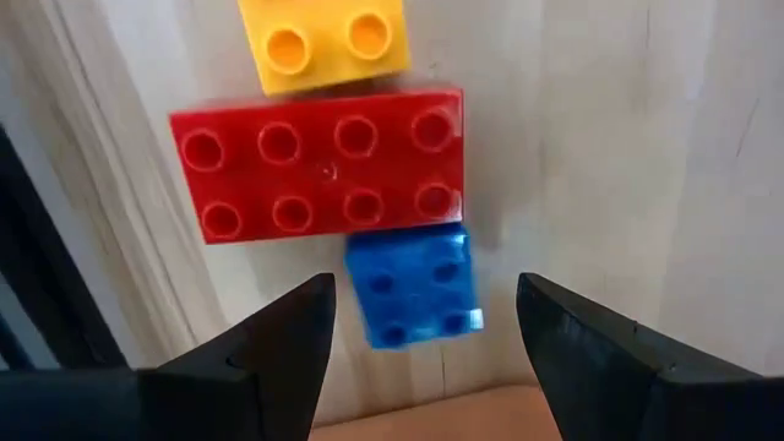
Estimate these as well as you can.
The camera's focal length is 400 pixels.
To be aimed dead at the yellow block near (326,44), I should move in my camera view up.
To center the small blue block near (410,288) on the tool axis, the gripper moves 0.2 inches to the left and 0.3 inches up.
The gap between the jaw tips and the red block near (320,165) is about 1.9 inches.
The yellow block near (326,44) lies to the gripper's left.
